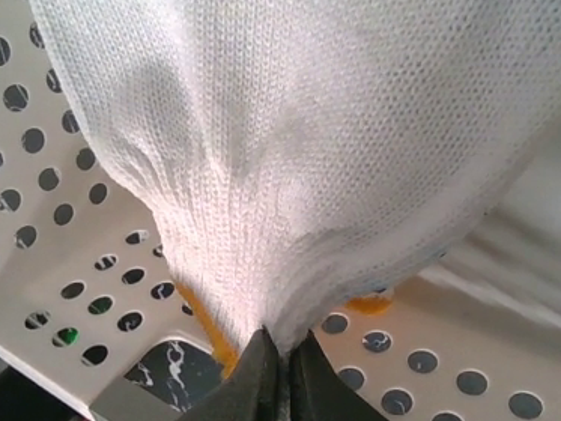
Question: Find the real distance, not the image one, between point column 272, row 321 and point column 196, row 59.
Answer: roughly 6.1 centimetres

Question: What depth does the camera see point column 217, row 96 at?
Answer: Point column 217, row 96 sits about 13.5 centimetres away.

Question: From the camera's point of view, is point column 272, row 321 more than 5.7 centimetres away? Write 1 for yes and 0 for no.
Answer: 1

